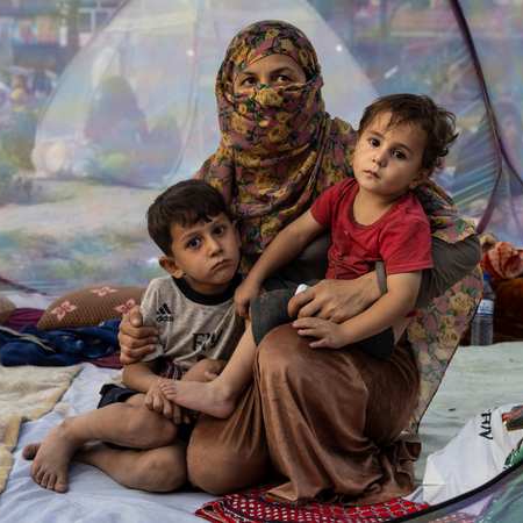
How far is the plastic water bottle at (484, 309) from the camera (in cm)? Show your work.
Opposite edges: (483, 272), (481, 345)
Real size: about 29.9 cm
Apparent size = sqrt((483 - 481)^2 + (345 - 272)^2) = 73 px
Focal length: about 730 px
Distance = focal length * real size / apparent size = 730 * 29.9 / 73 = 299.0 cm
